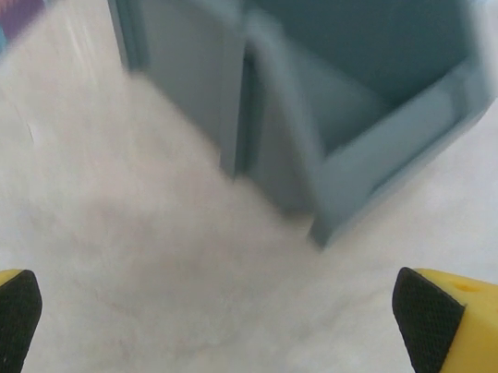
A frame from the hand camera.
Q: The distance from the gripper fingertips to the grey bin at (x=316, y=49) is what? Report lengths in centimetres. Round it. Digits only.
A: 26
